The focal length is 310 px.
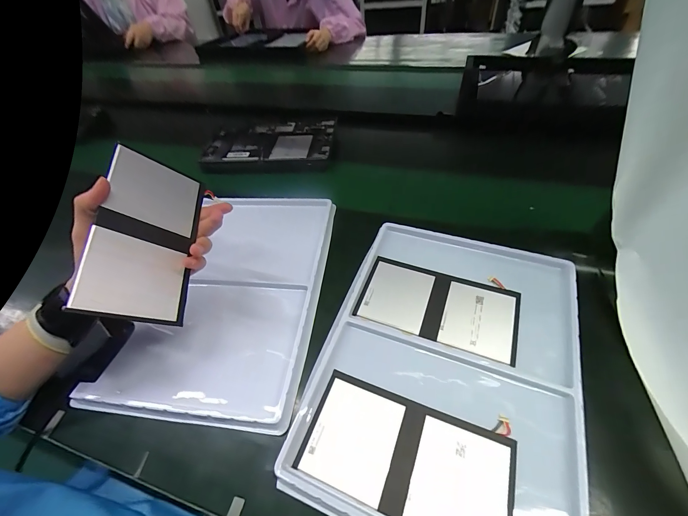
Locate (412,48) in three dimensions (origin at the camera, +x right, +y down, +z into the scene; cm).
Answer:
(22.6, -69.6, 101.5)

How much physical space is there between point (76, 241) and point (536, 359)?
1.491 ft

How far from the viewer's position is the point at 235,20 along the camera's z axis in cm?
123.4

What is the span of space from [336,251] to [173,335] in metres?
0.306

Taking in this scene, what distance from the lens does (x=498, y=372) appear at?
300 millimetres

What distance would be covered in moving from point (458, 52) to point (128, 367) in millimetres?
1241

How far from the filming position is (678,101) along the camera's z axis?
0.222 meters

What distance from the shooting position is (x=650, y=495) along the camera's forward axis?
26.9cm

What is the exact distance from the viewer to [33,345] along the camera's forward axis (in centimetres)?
31.0

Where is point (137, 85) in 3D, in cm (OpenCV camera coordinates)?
(-91.9, -76.7, 136.1)

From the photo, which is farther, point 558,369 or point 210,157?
point 210,157

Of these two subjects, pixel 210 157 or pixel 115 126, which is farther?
pixel 115 126

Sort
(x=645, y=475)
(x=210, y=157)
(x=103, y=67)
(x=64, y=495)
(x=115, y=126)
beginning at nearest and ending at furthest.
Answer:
(x=64, y=495) → (x=645, y=475) → (x=210, y=157) → (x=115, y=126) → (x=103, y=67)

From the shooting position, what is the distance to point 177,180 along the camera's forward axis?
0.349 metres

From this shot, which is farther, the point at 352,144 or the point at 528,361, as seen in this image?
the point at 352,144

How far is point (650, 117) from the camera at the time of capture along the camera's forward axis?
236mm

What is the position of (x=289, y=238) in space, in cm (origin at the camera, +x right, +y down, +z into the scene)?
(-8.2, -3.0, 45.7)

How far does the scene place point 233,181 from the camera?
604mm

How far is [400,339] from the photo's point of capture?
331 millimetres

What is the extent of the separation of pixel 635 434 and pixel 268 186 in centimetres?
61.1

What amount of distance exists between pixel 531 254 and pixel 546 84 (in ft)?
2.317

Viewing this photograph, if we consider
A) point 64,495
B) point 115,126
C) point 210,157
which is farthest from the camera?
point 115,126

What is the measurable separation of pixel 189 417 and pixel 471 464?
0.864 feet
